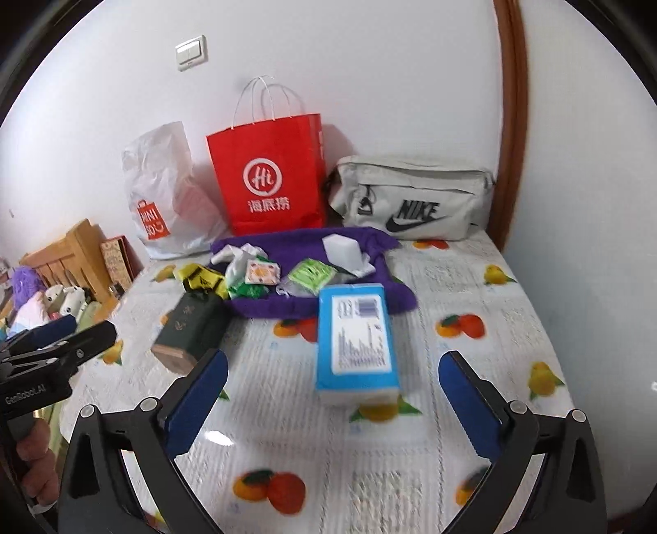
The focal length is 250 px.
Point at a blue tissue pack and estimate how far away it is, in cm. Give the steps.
Position in the image: (355, 337)
Edge pixels: (317, 346), (392, 343)
Size in pixels = sqrt((392 - 317)^2 + (346 - 343)^2) = 75 px
Physical size ≈ 8.7 cm
Depth = focal length * physical size / size in pixels = 250 * 8.7 / 75 = 29.0 cm
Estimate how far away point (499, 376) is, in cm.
27.7
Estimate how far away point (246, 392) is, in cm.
30.0
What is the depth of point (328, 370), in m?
0.261
